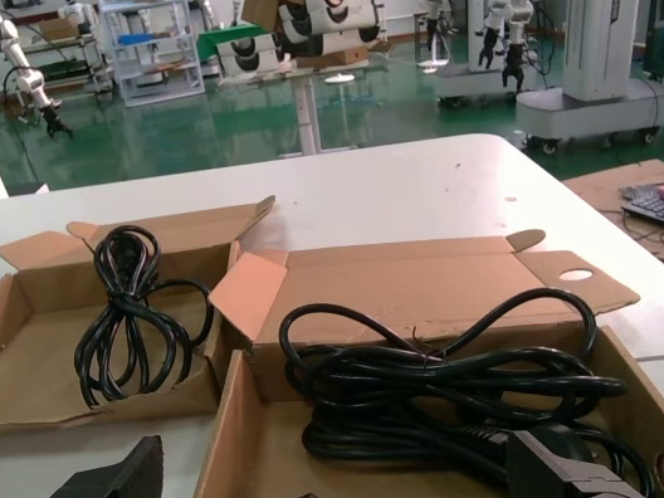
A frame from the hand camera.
Operator: Tell me the distance from the camera to the point at 224,421. Measure in centimeters. No need to be exact. Answer in a sentence.
Robot: Relative to the camera, the point at 224,421 sits at a depth of 30 centimetres.
Operator: Quick one: depth of the point at 193,406 in centimeters? No need to be exact. Answer in a sentence.
Robot: Seen from the camera, the point at 193,406 lies at a depth of 35 centimetres.
Operator: Tell me which of the point at 135,105 and the point at 487,262 is more distant from the lens. Answer in a sentence.
Robot: As for the point at 135,105 and the point at 487,262, the farther away is the point at 135,105.
Operator: What's the distance to the point at 274,431 from the camera position in centimeters? No need to be exact. Answer in a sentence.
Robot: The distance between the camera and the point at 274,431 comes out to 35 centimetres.
Operator: Hey, which is nearer the camera, the point at 98,113 or the point at 364,34? Answer in a sentence.
Robot: Of the point at 98,113 and the point at 364,34, nearest the camera position is the point at 364,34.
Operator: Can you estimate how far the point at 487,262 is from the point at 364,34 in centimeters? No need to be exact. Answer in a sentence.
Robot: The point at 487,262 lies at a distance from the point at 364,34 of about 147 centimetres.
